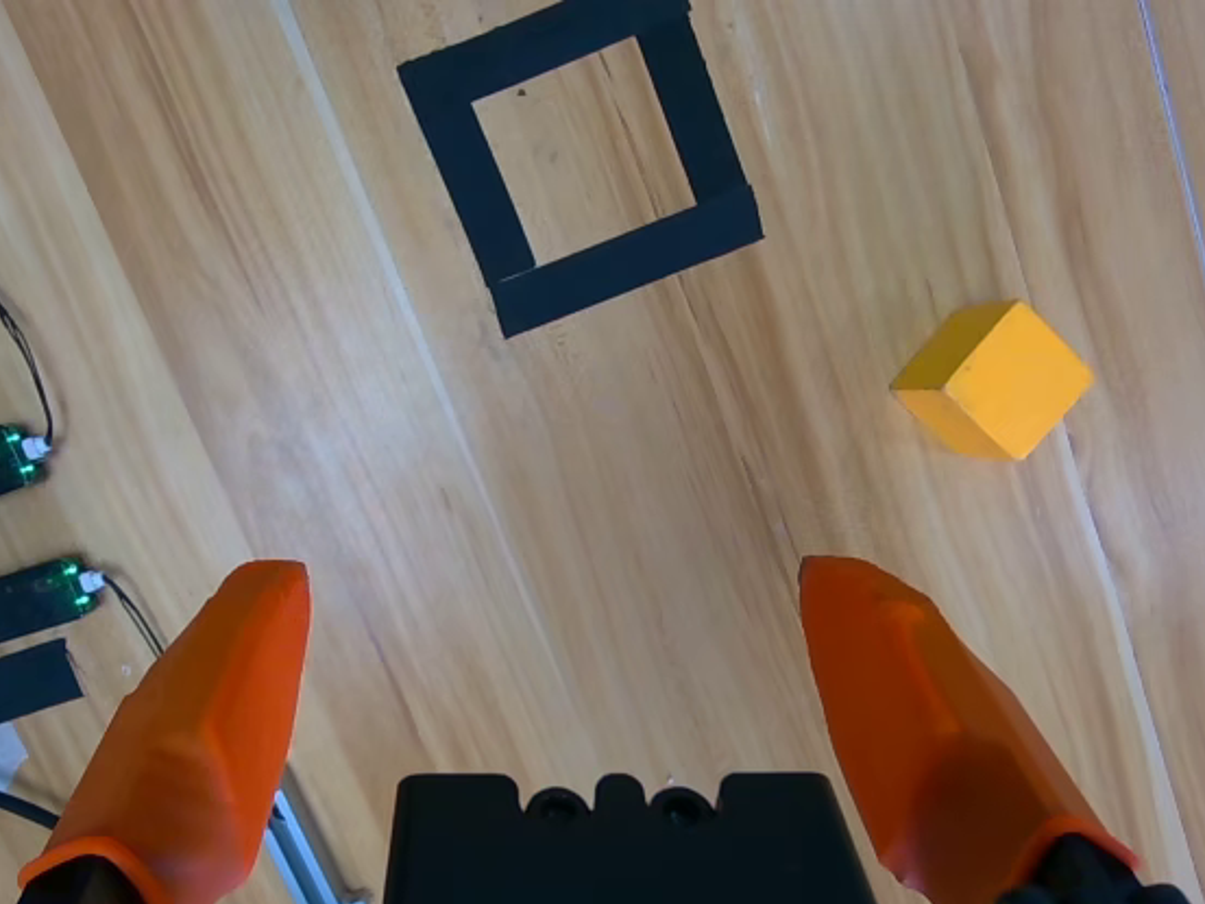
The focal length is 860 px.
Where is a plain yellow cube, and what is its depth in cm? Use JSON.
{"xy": [994, 380], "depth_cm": 28.4}
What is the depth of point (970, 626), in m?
0.339
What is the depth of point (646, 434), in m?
0.323
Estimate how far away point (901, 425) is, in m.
0.325
